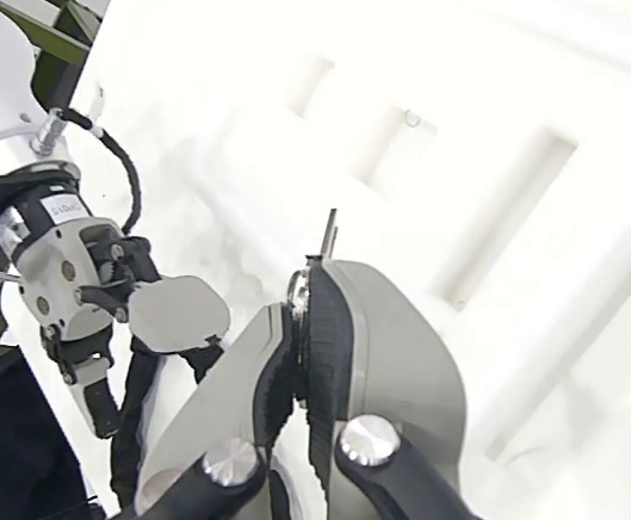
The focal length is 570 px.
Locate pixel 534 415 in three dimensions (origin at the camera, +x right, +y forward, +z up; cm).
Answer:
(11.0, 28.3, -8.1)

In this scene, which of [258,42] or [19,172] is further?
[258,42]

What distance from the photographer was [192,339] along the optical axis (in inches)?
13.56

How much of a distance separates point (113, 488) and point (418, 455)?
0.460 meters

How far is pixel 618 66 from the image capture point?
10.17 inches

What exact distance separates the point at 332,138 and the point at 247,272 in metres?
0.134

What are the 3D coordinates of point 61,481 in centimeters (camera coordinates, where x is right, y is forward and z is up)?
(-36.3, 77.1, -31.3)

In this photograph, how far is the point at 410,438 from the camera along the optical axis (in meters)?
0.092

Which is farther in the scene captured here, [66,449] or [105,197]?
[66,449]

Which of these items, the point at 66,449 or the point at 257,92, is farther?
the point at 66,449

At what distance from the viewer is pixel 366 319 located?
102 millimetres

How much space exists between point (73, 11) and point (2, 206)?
870 millimetres

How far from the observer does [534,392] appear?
0.275m

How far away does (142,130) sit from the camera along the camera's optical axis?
58.3cm

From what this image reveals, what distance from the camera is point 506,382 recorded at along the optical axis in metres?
0.257

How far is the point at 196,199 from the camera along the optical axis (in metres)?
0.507

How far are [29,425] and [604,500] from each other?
707mm

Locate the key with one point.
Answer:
[328, 234]
